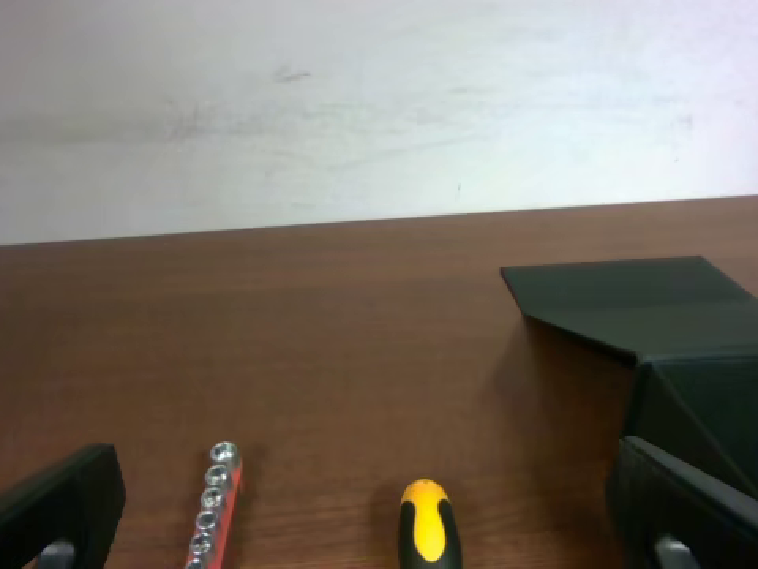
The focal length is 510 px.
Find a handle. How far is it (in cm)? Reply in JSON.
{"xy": [427, 530], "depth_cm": 23.3}
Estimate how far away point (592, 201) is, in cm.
62.1
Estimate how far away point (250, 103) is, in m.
0.538
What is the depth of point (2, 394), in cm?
36.9
